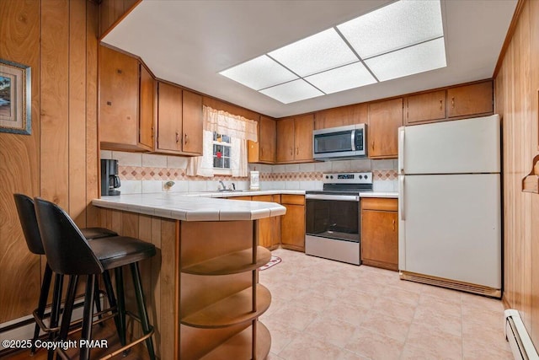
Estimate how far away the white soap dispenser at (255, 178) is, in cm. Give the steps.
Endpoints: (254, 170), (254, 190)
Physical span ~ 32.3 cm
Span in the image = 190 - 170 = 20 px
Focal length ~ 250 px
Depth = focal length * physical span / span in the image = 250 * 32.3 / 20 = 403.7 cm
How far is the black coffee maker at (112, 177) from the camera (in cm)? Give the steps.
Endpoints: (110, 159), (110, 195)
Physical span ~ 33.3 cm
Span in the image = 195 - 159 = 36 px
Depth = focal length * physical span / span in the image = 250 * 33.3 / 36 = 231.2 cm
